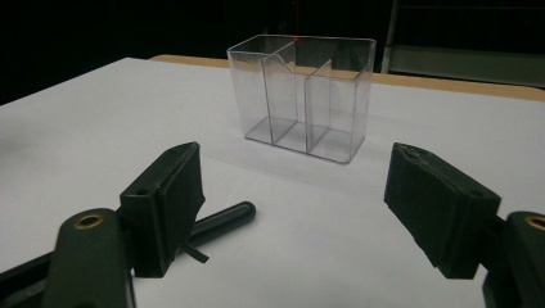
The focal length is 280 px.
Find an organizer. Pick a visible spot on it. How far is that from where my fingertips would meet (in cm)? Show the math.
Where the fingertips would meet: pixel (293, 175), depth ≈ 11.2 cm
Organizer: pixel (301, 75), depth ≈ 23.6 cm
Ahead = object depth − fingertip depth = 23.6 − 11.2 = 12.4 cm
Right of the fingertips ≈ 1.6 cm
Down from the fingertips ≈ -7.6 cm
Distance = √(ahead² + right² + down²) = √(12.4² + 1.6² + (-7.6)²) = 14.6 cm
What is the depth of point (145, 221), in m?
0.072
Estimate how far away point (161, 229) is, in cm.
7.5
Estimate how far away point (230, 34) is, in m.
1.517
